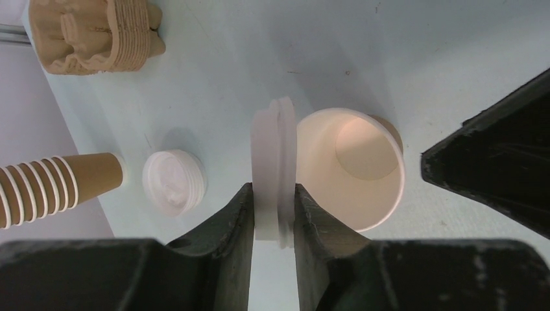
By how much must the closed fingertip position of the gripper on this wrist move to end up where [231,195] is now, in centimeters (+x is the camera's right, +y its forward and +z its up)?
(-6.0, 23.0, -3.6)

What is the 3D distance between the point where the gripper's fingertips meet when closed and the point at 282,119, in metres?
0.04

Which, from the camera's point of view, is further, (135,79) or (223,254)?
(135,79)

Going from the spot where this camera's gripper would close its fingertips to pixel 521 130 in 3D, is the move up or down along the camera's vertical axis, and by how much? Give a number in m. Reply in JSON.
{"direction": "up", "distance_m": 0.026}

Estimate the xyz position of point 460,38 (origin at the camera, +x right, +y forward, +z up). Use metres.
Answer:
(0.142, 0.213, 0.091)

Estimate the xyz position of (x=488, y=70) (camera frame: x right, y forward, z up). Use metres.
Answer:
(0.160, 0.208, 0.065)

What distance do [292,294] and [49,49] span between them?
0.49 m

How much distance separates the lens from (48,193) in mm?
394

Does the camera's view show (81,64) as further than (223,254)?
Yes

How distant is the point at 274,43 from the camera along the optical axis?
297 mm

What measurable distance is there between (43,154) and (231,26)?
53.8cm

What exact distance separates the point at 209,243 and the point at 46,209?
17.89 inches

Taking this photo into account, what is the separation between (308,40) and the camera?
0.906 ft

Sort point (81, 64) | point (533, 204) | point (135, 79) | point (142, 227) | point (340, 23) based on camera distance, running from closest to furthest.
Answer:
point (533, 204)
point (340, 23)
point (81, 64)
point (135, 79)
point (142, 227)

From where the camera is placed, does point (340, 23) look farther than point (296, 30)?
No

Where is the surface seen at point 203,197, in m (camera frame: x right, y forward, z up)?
(-0.107, 0.409, -0.060)

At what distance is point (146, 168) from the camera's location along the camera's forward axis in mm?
402

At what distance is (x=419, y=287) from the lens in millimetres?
30

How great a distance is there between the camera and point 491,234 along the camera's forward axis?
23.1 centimetres

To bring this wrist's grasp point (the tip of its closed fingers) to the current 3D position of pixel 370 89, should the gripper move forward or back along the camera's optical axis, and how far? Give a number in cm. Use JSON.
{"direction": "forward", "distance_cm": 10.7}

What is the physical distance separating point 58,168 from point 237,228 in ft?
1.47

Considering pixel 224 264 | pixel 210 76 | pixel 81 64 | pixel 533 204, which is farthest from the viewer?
pixel 81 64

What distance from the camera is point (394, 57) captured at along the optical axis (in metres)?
0.24

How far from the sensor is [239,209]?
0.10 m

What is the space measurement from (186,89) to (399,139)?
278 millimetres

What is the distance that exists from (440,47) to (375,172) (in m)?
0.12

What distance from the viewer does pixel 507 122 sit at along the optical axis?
8.8 centimetres
